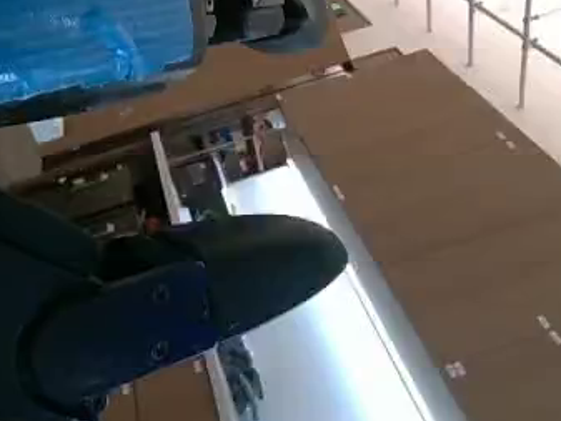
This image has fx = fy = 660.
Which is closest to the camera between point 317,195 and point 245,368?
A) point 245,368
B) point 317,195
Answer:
A
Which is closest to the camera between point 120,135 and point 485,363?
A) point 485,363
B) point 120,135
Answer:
A
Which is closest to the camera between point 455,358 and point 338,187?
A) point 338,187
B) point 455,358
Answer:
B
